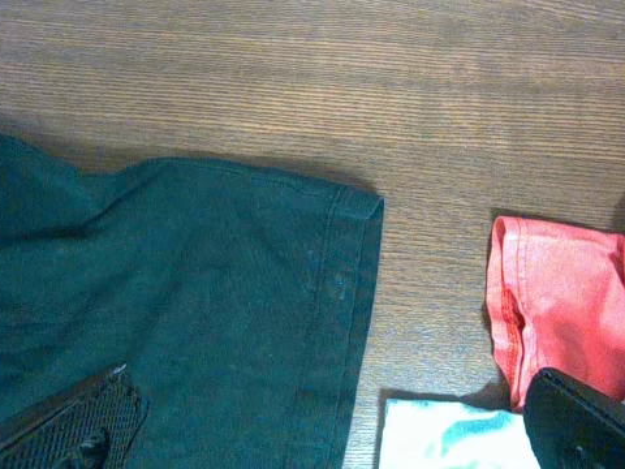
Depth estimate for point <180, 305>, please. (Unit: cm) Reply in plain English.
Estimated at 25.0 cm.
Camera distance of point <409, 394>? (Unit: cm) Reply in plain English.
25.1 cm from the camera.
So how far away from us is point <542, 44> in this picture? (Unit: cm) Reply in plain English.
It's roughly 27.6 cm from the lens.
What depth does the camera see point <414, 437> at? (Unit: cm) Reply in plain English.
Its depth is about 24.5 cm.
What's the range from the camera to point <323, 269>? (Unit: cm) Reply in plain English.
Roughly 25.4 cm.
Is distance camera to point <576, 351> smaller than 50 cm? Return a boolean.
True
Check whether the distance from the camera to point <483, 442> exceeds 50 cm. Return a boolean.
False
